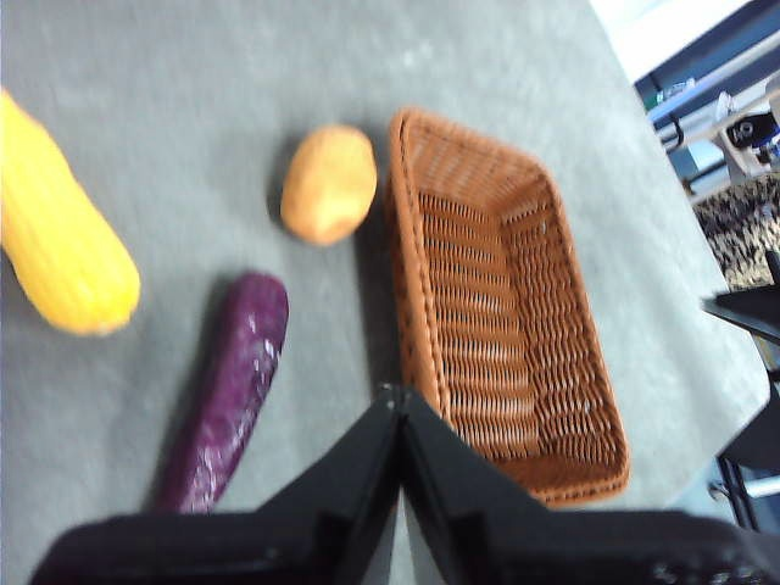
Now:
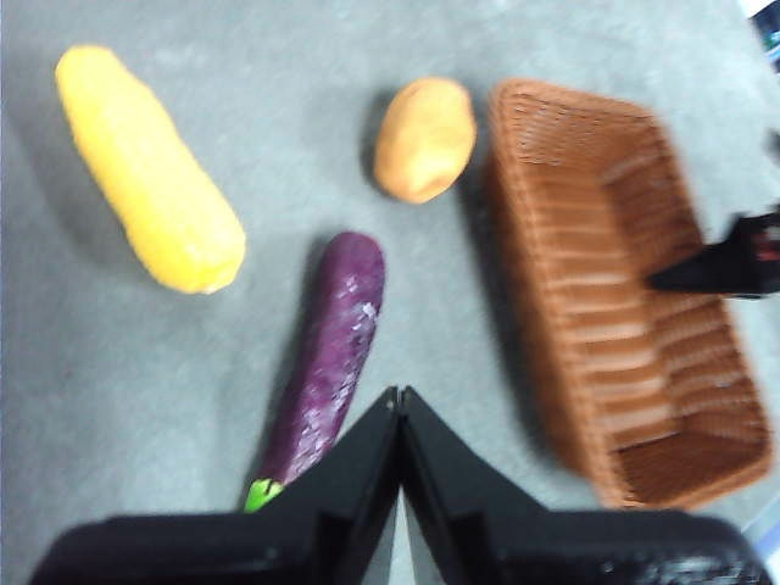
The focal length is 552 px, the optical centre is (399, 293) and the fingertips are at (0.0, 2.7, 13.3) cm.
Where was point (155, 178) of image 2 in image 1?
[48, 218]
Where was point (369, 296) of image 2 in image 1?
[272, 335]
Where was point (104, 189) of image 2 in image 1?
out of view
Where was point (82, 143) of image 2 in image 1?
out of view
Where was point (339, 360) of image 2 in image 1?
[239, 398]
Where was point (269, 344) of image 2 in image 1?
[165, 384]
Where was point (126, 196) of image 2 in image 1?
[17, 235]
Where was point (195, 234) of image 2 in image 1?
[88, 274]
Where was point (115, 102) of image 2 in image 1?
[7, 142]
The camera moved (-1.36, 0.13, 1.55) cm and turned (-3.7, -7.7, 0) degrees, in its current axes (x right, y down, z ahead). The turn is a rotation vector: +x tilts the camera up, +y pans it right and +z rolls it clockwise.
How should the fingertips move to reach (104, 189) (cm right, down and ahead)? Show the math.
In image 1: out of view, so can't triangulate
Estimated depth ≈ 26.5 cm
Right of the camera ≈ -14.0 cm
Down from the camera ≈ -4.9 cm
Offset = (right, down, depth) - fingertips = (-14.0, -4.9, 26.5) - (0.0, 2.7, 13.3) = (-14.0, -7.6, 13.2) cm
If I closed now, would that point be between the fingertips? no
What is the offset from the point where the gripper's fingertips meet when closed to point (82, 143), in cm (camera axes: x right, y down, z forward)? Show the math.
In image 1: out of view, so can't triangulate
Estimated depth ≈ 26.5 cm
Right of the camera = (x - centre x) · depth / focal length = (82 - 399) · 26.5 / 552 = -15.2 cm
Down from the camera = (y - centre y) · depth / focal length = (143 - 293) · 26.5 / 552 = -7.2 cm
Offset = (right, down, depth) - fingertips = (-15.2, -7.2, 26.5) - (0.0, 2.7, 13.3) = (-15.2, -9.9, 13.2) cm
If I closed now, would that point be between the fingertips? no
